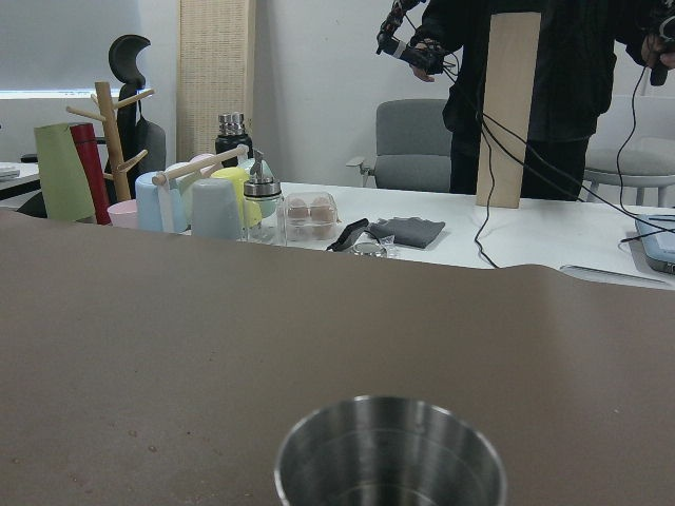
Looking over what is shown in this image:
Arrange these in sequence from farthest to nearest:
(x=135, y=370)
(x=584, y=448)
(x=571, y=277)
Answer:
(x=571, y=277) > (x=135, y=370) > (x=584, y=448)

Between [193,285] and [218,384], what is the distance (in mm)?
181

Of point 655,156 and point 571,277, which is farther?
point 655,156

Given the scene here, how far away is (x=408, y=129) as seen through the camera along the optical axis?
7.227 feet

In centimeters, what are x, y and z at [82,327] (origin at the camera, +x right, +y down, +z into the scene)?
(-23.0, 6.4, 44.1)

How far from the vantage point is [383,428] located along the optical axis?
24.6 centimetres

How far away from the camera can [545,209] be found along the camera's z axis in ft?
3.526

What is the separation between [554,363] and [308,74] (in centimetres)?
228.4

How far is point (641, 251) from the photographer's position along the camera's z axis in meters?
0.843

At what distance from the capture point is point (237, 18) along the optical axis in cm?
227.5

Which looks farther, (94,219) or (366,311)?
(94,219)

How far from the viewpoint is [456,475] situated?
0.234 m

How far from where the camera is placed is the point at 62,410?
33.7 centimetres

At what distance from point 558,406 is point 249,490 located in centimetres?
20.8

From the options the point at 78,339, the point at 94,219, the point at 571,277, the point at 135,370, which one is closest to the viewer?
the point at 135,370

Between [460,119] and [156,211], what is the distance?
1.003 metres

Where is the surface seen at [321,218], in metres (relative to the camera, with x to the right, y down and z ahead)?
(-0.032, -0.071, 0.934)

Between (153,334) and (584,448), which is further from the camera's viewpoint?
(153,334)

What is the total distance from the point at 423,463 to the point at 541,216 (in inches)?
35.21

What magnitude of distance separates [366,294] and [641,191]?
1.604 meters

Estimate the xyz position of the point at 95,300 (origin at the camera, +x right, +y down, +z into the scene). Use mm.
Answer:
(-242, 45, 489)

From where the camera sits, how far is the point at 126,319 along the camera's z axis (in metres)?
0.452

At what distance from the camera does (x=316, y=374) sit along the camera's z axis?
1.211 ft
